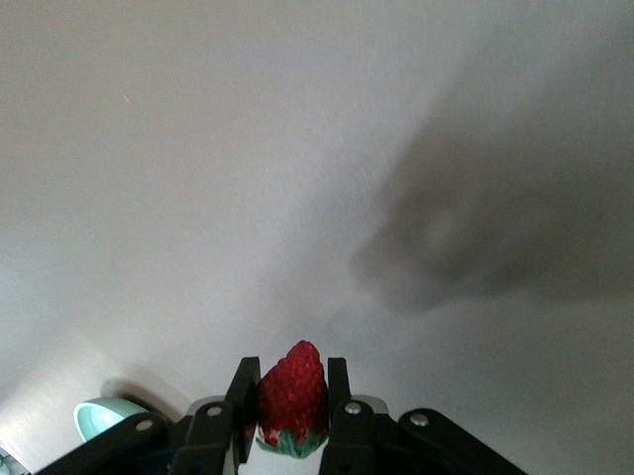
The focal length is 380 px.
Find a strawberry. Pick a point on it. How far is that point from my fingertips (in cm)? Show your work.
Where the fingertips would meet: at (294, 378), depth: about 16.4 cm
Strawberry: at (291, 391), depth: about 13.5 cm
Forward = object depth - fingertip depth = 13.5 - 16.4 = -2.9 cm
Right of the fingertips: about 0.1 cm
Down from the fingertips: about -0.6 cm
Total distance = sqrt(forward^2 + right^2 + down^2) = sqrt((-2.9)^2 + 0.1^2 + (-0.6)^2) = 3.0 cm
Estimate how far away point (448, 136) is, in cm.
13.4
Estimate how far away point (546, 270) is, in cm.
13.7
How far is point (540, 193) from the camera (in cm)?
12.7
